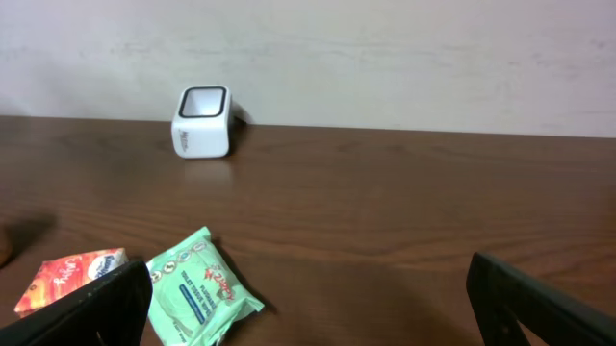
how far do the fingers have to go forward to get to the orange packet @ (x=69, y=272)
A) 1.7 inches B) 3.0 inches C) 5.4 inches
C
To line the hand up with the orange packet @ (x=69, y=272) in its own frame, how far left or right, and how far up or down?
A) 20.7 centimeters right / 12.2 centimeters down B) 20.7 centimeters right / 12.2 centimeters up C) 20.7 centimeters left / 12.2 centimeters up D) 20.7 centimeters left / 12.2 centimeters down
D
